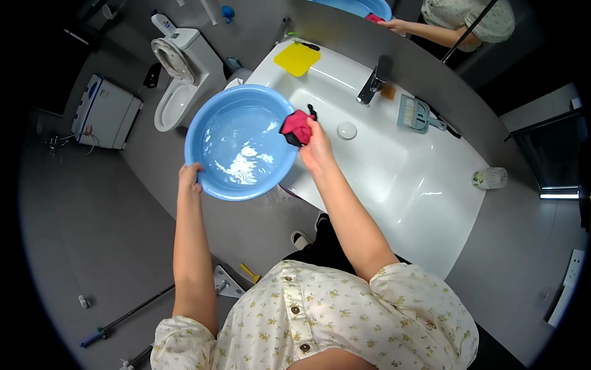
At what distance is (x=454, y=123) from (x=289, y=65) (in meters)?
0.629

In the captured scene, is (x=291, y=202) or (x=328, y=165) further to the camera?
(x=291, y=202)

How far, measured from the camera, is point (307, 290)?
0.253 m

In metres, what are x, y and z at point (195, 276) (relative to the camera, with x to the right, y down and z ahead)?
(-0.212, 0.174, 0.289)

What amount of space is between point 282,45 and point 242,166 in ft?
1.589

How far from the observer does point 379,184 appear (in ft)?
2.154

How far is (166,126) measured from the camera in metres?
1.079

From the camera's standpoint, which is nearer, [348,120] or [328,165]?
[328,165]

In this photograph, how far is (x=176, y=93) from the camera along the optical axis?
1080 millimetres

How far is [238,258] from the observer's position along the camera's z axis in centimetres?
144.6

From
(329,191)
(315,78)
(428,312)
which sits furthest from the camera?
(315,78)

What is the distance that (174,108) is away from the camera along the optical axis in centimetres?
109.4

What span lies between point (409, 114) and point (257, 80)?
0.537m

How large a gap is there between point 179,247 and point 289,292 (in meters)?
0.255

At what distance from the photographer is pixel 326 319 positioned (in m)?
0.201

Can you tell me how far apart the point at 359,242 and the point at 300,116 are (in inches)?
11.41

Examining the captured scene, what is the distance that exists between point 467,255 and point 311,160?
0.699 metres

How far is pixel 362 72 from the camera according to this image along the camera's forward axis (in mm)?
566

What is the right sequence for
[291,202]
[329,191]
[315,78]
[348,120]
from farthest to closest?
[291,202] → [348,120] → [315,78] → [329,191]

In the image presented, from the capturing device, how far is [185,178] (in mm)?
400

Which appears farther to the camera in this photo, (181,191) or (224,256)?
(224,256)

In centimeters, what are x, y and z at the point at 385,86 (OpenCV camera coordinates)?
(27.2, -34.0, 53.8)

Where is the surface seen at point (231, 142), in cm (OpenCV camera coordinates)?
(-22.0, -13.2, 52.9)
